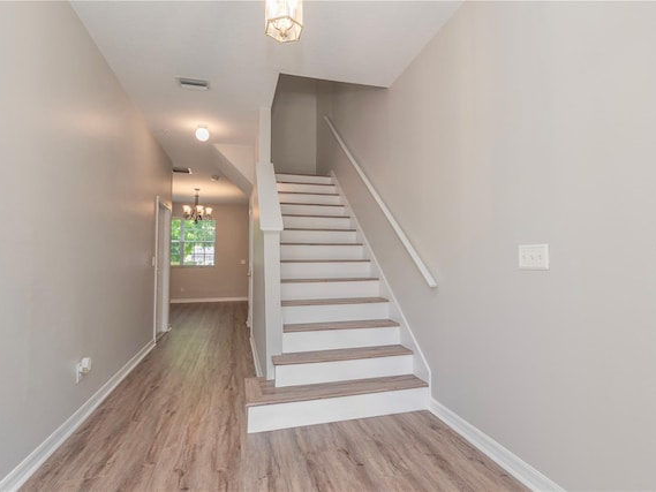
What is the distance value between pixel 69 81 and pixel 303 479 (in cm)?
257

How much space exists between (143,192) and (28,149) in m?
2.21

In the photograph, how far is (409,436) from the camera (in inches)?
79.8

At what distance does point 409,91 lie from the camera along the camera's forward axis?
270 cm

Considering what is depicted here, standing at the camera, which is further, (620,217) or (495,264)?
(495,264)

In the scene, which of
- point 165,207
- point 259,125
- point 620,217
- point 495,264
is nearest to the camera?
point 620,217

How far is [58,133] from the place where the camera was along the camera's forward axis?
75.7 inches

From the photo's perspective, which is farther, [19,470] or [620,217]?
[19,470]

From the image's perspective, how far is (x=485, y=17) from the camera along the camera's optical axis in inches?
73.0

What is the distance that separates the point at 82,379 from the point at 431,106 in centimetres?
299

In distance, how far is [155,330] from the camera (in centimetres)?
447

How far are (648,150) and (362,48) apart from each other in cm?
190

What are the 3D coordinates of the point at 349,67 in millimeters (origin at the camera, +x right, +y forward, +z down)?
(173, 2711, -1409)

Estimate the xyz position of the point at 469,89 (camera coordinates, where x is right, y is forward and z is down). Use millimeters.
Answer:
(820, 1986, -906)

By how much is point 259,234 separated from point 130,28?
167cm

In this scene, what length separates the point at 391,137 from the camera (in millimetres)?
3052

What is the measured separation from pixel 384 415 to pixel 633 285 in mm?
1610

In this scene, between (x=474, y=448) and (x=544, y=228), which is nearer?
(x=544, y=228)

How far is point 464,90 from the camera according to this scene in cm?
204

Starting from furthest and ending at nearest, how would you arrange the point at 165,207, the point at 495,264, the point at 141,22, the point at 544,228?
the point at 165,207, the point at 141,22, the point at 495,264, the point at 544,228

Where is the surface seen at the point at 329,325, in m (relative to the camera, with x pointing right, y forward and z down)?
(0.01, 2.71, 0.63)

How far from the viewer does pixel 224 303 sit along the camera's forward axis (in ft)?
29.3

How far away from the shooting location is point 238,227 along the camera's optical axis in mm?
9598
